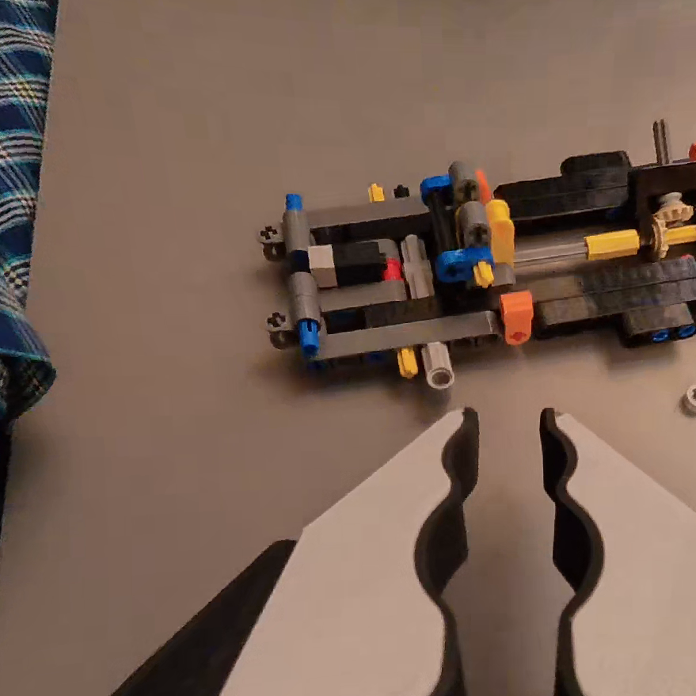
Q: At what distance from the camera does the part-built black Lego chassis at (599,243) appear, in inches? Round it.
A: 7 inches
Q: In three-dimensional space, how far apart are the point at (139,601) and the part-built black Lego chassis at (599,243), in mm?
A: 161 millimeters
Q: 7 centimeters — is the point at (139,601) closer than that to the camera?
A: nope
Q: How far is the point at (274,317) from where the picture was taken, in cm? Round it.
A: 19 centimeters
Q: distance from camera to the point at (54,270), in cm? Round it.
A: 23 centimeters
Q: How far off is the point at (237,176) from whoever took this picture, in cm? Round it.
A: 24 centimeters
